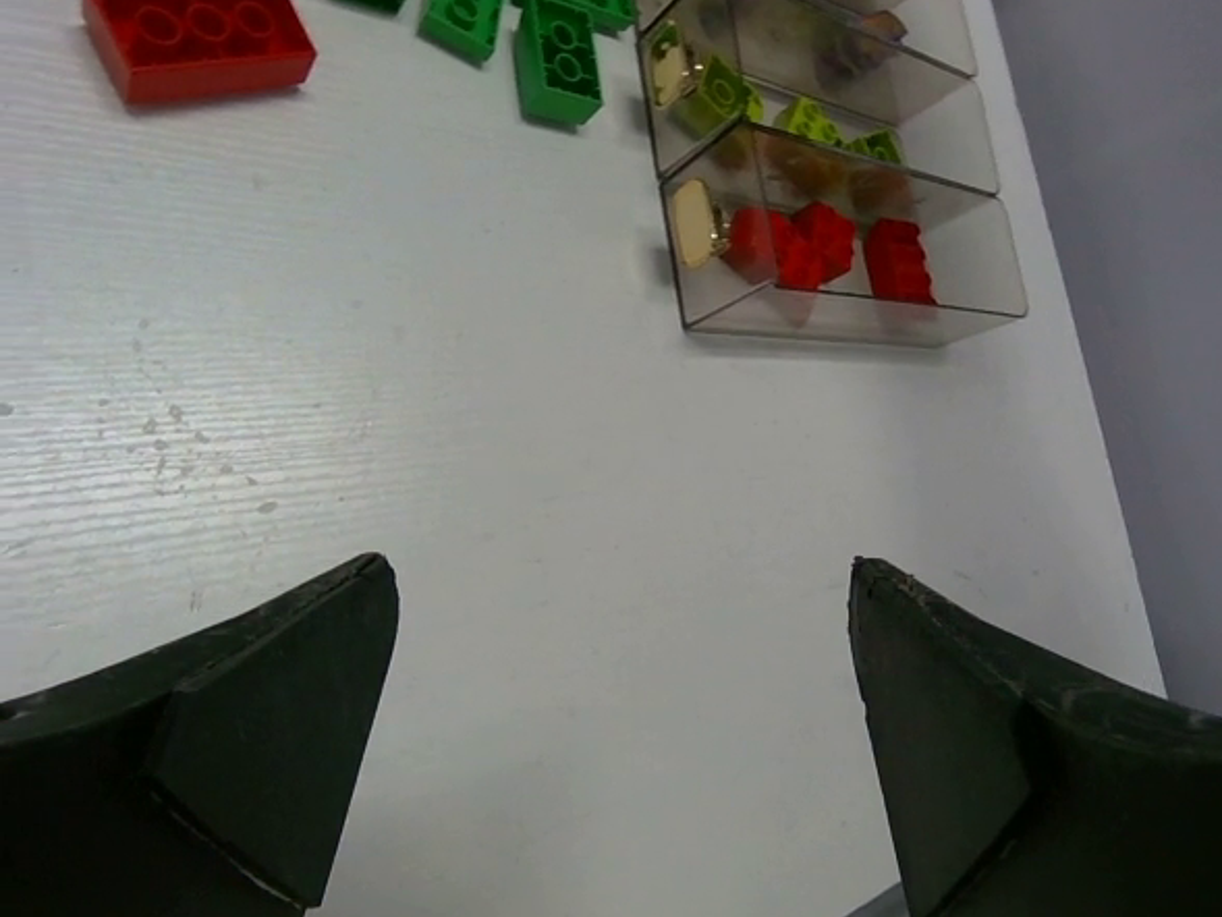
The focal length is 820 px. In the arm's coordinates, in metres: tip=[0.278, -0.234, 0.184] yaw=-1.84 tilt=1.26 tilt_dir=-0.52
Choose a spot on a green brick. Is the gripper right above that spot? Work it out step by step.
Green brick: pixel (611, 9)
Spot straight below the gripper: (332, 642)
Gap right in the picture ≈ 0.092 m
Gap up in the picture ≈ 0.317 m
Picture right, in the arm's axes = (cos(yaw), sin(yaw)) = (cos(-1.84), sin(-1.84)) = (-0.266, -0.964)
Picture up, in the arm's axes = (-sin(yaw), cos(yaw)) = (0.964, -0.266)
Move = gap right × picture right + gap up × picture up = 0.092 × (-0.266, -0.964) + 0.317 × (0.964, -0.266) = (0.281, -0.173) m
Goal = tip + move = (0.278, -0.234) + (0.281, -0.173) = (0.559, -0.407) m
Length of the move = √(0.281² + (-0.173)²) = 0.330 m
Lined up (within 0.02 m)? 0.330 ≥ 0.02, so no
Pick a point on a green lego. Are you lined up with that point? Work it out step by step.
Green lego: pixel (554, 34)
Spot straight below the gripper: (332, 642)
Gap right in the picture ≈ 0.059 m
Gap up in the picture ≈ 0.276 m
Picture right, in the arm's axes = (cos(yaw), sin(yaw)) = (cos(-1.84), sin(-1.84)) = (-0.266, -0.964)
Picture up, in the arm's axes = (-sin(yaw), cos(yaw)) = (0.964, -0.266)
Move = gap right × picture right + gap up × picture up = 0.059 × (-0.266, -0.964) + 0.276 × (0.964, -0.266) = (0.250, -0.130) m
Goal = tip + move = (0.278, -0.234) + (0.250, -0.130) = (0.528, -0.364) m
Length of the move = √(0.250² + (-0.130)²) = 0.282 m
Lined up (within 0.02 m)? 0.282 ≥ 0.02, so no
